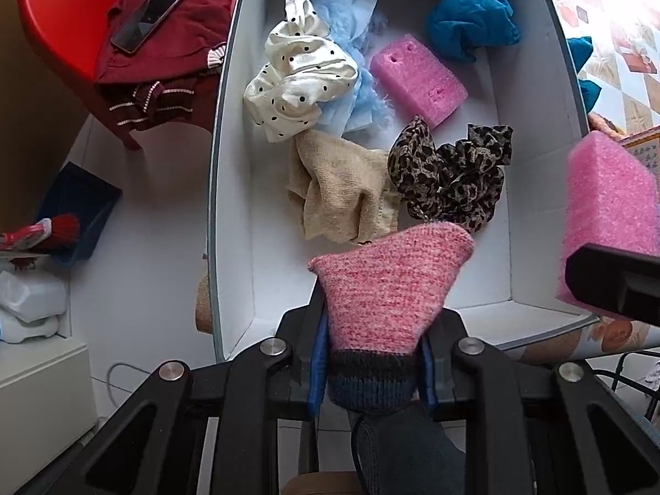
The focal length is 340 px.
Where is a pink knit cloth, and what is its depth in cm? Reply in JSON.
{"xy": [385, 290], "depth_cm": 8.7}
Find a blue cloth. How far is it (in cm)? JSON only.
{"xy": [471, 17], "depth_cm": 21.6}
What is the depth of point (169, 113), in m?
0.48
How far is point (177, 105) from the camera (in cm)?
47.4
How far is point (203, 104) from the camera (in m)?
0.49
